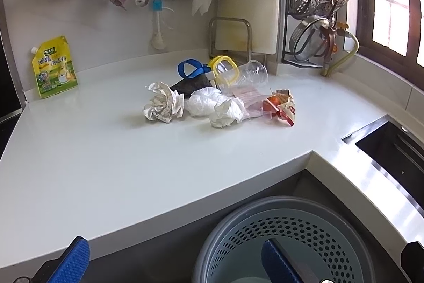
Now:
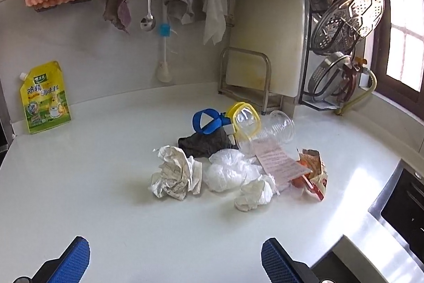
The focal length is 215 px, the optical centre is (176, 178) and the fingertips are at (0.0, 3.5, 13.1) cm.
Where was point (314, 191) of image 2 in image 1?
[283, 117]
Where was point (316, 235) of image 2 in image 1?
[284, 147]
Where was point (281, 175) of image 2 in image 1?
[255, 107]
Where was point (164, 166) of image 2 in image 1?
[154, 98]
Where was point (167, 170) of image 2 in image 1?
[156, 100]
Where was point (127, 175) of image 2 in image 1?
[125, 112]
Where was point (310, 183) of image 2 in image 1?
[277, 108]
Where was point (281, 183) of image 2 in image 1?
[253, 110]
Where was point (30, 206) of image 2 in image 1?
[43, 142]
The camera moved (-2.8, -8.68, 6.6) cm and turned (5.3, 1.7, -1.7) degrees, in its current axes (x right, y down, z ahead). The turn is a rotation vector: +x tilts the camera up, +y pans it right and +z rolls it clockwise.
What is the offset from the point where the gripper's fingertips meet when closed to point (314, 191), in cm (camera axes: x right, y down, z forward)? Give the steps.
In image 1: (283, 117)
Lens distortion: too large to triangulate
Estimated depth ~ 26.7 cm
Right of the camera ~ 20.3 cm
Down from the camera ~ 1.8 cm
Offset = (right, down, depth) - fingertips = (20.3, 1.8, 26.7) - (0.0, 3.5, 13.1) = (20.3, -1.7, 13.6) cm
Between the fingers? no
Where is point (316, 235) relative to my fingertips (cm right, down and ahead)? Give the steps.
In image 1: (284, 147)
Lens distortion: too large to triangulate
Estimated depth ~ 22.3 cm
Right of the camera ~ 17.8 cm
Down from the camera ~ 7.2 cm
Offset = (right, down, depth) - fingertips = (17.8, 7.2, 22.3) - (0.0, 3.5, 13.1) = (17.8, 3.7, 9.2) cm
Between the fingers? no
